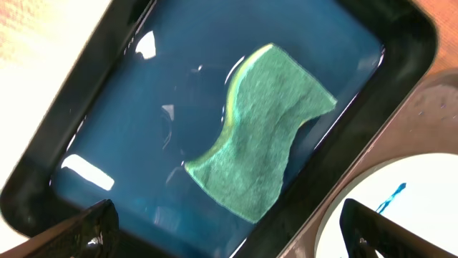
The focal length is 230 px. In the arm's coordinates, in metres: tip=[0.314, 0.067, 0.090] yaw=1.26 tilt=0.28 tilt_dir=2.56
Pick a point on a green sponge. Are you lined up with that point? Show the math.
Green sponge: at (279, 97)
Spot straight below the gripper: (221, 158)
Error right in the picture ≈ 0.040 m
Error up in the picture ≈ 0.043 m
Picture right, in the arm's axes = (cos(yaw), sin(yaw)) = (cos(1.26), sin(1.26)) = (0.306, 0.952)
Picture up, in the arm's axes = (-sin(yaw), cos(yaw)) = (-0.952, 0.306)
Move = error right × picture right + error up × picture up = 0.040 × (0.306, 0.952) + 0.043 × (-0.952, 0.306) = (-0.029, 0.051) m
Goal = tip + move = (0.314, 0.067) + (-0.029, 0.051) = (0.285, 0.118) m
Length of the move = √((-0.029)² + 0.051²) = 0.059 m
Lined up (within 0.02 m)? 0.059 ≥ 0.02, so no
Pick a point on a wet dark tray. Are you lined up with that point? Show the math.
Wet dark tray: at (33, 208)
Spot straight below the gripper: (221, 158)
Error right in the picture ≈ -0.146 m
Error up in the picture ≈ -0.045 m
Picture right, in the arm's axes = (cos(yaw), sin(yaw)) = (cos(1.26), sin(1.26)) = (0.306, 0.952)
Picture up, in the arm's axes = (-sin(yaw), cos(yaw)) = (-0.952, 0.306)
Move = error right × picture right + error up × picture up = -0.146 × (0.306, 0.952) + (-0.045) × (-0.952, 0.306) = (-0.002, -0.153) m
Goal = tip + move = (0.314, 0.067) + (-0.002, -0.153) = (0.312, -0.086) m
Length of the move = √((-0.002)² + (-0.153)²) = 0.153 m
Lined up (within 0.02 m)? 0.153 ≥ 0.02, so no
